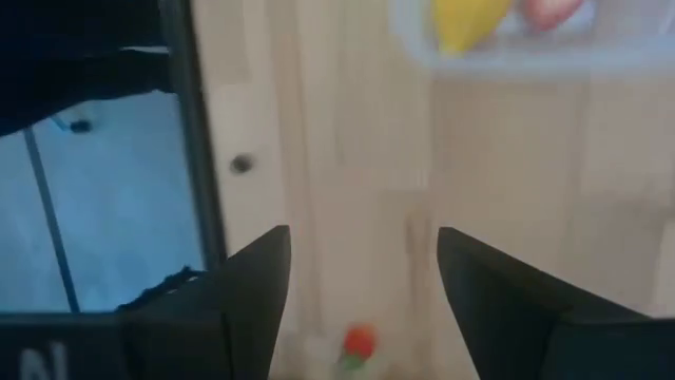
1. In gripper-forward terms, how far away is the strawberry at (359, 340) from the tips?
0.118m.
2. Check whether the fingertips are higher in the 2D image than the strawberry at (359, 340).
Yes.
